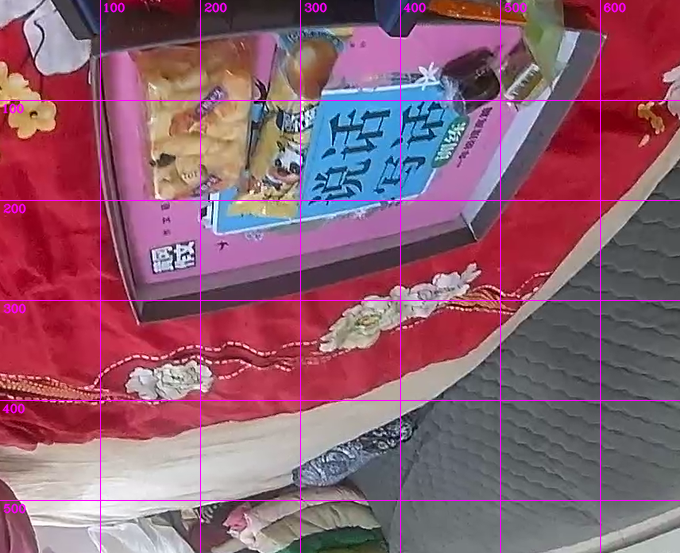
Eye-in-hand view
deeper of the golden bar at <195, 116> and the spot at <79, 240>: The spot at <79, 240>.
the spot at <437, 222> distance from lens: 0.429 m.
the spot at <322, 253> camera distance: 0.386 m.
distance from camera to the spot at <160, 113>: 0.174 m.
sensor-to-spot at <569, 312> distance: 0.901 m.
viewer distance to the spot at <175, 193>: 0.219 m.
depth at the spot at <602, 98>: 0.393 m.
